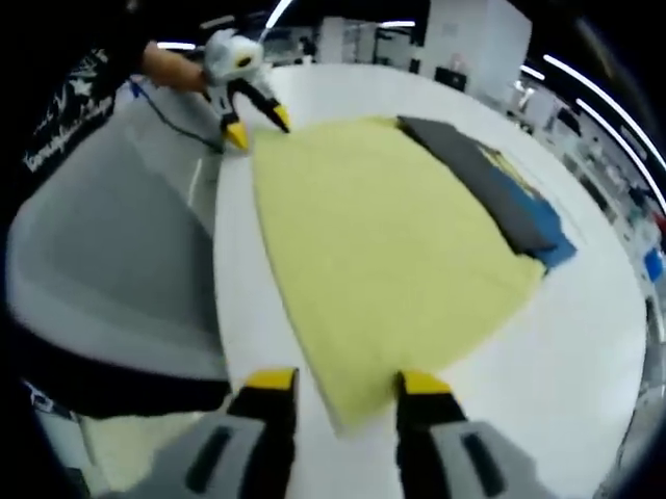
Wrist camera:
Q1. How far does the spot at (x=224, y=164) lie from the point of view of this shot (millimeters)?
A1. roughly 231 millimeters

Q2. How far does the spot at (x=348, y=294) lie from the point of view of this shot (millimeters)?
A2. roughly 146 millimeters

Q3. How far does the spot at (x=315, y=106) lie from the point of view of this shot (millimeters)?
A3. roughly 359 millimeters

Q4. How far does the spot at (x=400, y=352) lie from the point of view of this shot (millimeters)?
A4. roughly 126 millimeters

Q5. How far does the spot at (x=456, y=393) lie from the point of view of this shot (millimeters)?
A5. roughly 112 millimeters

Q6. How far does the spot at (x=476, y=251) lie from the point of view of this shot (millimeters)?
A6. roughly 172 millimeters

